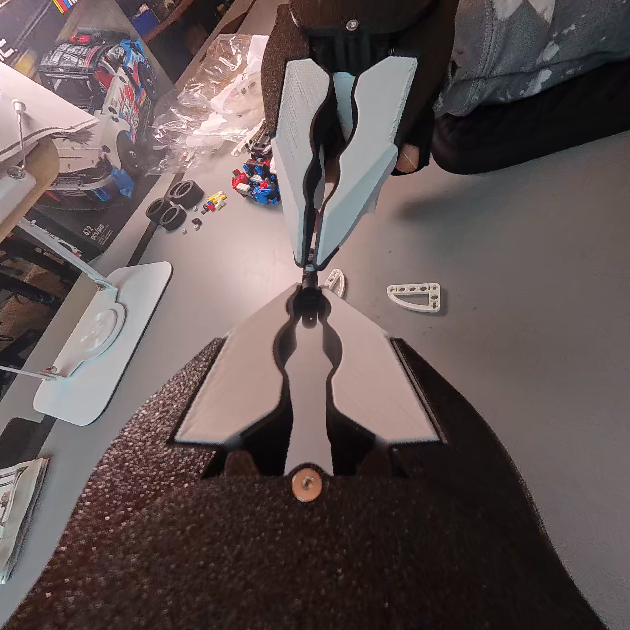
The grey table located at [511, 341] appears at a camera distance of 17 centimetres.
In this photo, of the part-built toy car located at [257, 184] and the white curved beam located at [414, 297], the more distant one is the part-built toy car.
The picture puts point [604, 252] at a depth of 17 centimetres.
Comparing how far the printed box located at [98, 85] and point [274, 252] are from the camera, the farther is the printed box located at [98, 85].
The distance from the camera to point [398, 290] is 21 centimetres.
